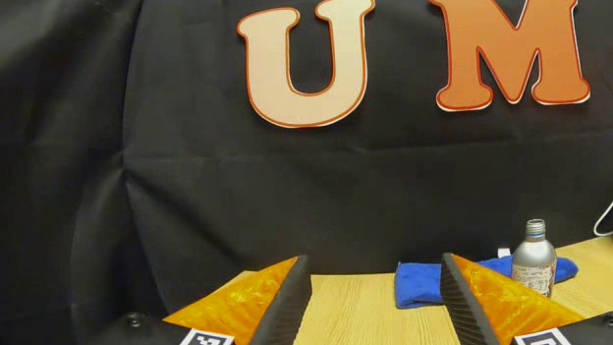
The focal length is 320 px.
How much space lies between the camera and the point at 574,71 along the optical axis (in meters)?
0.448

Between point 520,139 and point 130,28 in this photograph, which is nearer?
point 520,139

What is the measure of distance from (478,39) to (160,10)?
817 mm

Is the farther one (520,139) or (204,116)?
(204,116)

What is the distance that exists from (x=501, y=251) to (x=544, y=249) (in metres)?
0.322

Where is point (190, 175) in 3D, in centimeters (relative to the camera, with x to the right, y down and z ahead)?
(-27.7, 1.5, 71.4)

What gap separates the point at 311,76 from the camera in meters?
0.636

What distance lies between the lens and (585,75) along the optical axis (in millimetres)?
443

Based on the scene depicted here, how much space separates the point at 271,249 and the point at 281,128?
1.022 ft

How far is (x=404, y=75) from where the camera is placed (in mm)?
579

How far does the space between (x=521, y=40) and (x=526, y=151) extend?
27.1cm

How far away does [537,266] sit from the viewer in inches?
11.87

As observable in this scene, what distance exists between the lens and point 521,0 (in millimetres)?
471

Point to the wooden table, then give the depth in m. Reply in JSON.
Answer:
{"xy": [360, 329], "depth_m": 0.456}

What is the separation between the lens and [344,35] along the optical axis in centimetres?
59.7

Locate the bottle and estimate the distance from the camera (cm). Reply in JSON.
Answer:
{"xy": [533, 258], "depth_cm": 30.6}

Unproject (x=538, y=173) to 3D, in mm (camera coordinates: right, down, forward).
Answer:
(477, 19, 527)

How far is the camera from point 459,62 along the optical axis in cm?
53.7
